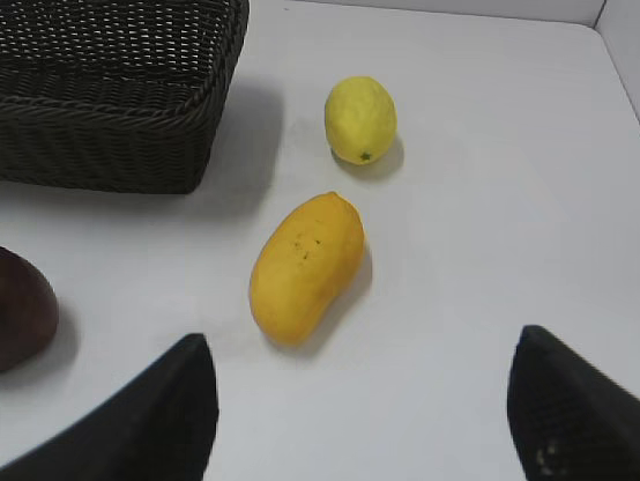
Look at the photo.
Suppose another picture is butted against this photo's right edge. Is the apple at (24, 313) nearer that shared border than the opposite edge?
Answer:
no
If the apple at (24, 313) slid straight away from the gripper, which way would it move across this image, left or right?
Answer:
left
